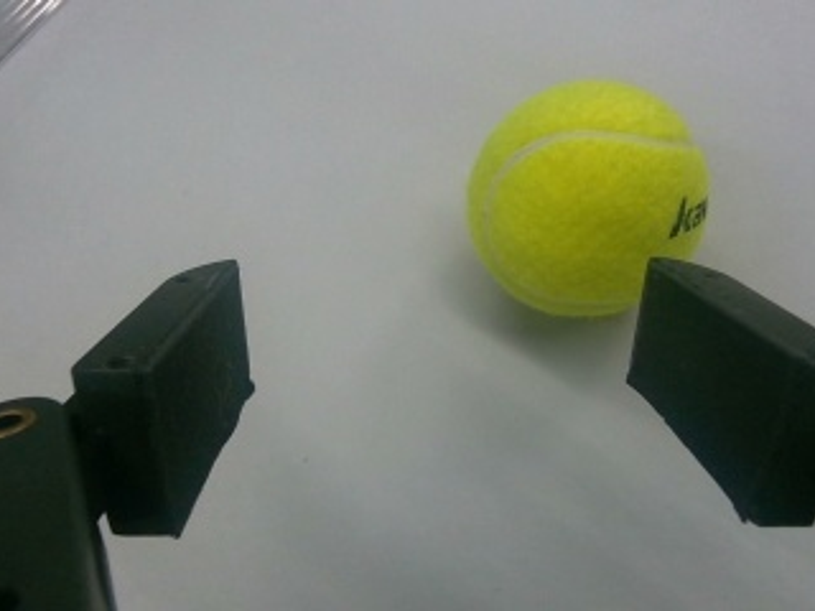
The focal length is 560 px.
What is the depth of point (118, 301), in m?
0.235
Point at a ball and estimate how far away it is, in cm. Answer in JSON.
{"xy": [589, 194], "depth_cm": 13.2}
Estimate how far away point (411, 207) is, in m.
0.216
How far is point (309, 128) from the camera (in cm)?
24.7
